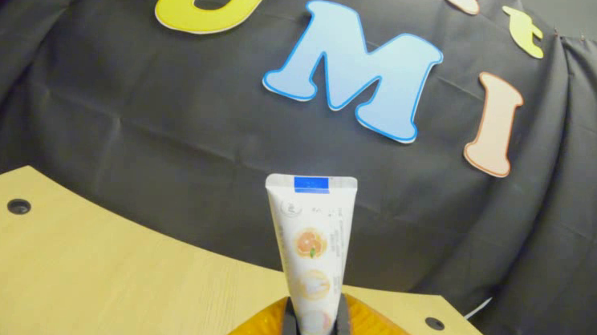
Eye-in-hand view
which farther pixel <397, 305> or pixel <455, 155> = pixel <455, 155>
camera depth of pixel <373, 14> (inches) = 23.7
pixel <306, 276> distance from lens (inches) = 3.8
